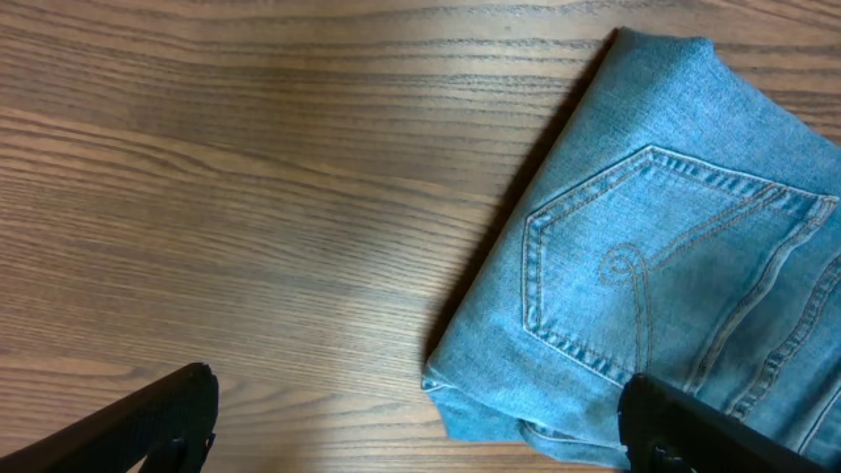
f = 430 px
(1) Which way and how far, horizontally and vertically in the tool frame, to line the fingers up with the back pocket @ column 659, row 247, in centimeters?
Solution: right: 12.3 centimeters, down: 2.9 centimeters
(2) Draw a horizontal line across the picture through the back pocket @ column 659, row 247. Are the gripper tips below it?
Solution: yes
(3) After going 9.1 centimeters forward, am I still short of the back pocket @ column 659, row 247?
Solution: yes
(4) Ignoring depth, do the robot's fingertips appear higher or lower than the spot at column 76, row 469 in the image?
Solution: higher
